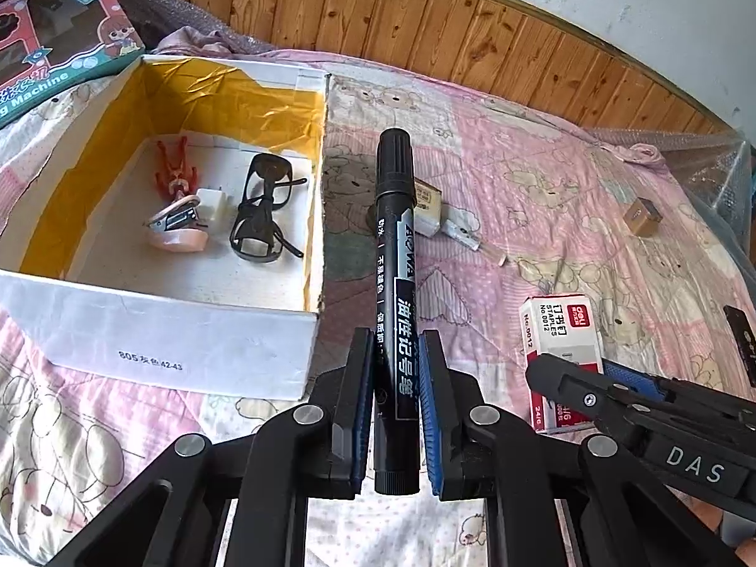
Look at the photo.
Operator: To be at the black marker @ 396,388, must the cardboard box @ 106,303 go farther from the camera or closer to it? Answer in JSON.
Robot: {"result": "closer"}
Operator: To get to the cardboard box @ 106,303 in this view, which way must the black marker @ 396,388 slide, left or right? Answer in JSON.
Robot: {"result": "left"}
